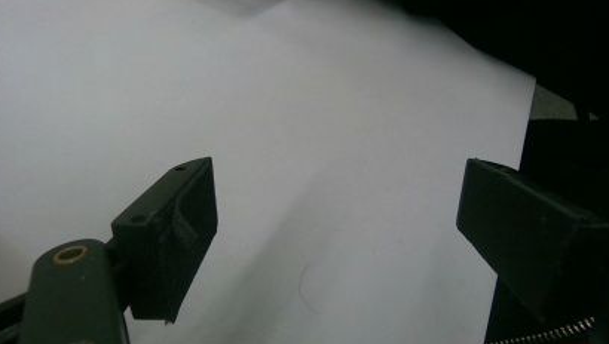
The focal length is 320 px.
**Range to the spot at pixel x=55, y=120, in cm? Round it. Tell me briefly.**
The spot at pixel x=55, y=120 lies at roughly 17 centimeters from the camera.

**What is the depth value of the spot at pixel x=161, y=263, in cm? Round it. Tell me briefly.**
The camera is separated from the spot at pixel x=161, y=263 by 7 centimeters.

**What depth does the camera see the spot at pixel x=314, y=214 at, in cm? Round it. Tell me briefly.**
The spot at pixel x=314, y=214 has a depth from the camera of 17 centimeters.

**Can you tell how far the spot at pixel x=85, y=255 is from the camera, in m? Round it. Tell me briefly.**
The spot at pixel x=85, y=255 lies at roughly 0.06 meters from the camera.

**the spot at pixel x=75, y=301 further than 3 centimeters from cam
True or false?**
True

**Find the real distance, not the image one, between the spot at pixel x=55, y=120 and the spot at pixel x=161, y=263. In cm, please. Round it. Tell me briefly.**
The distance from the spot at pixel x=55, y=120 to the spot at pixel x=161, y=263 is 15 centimeters.

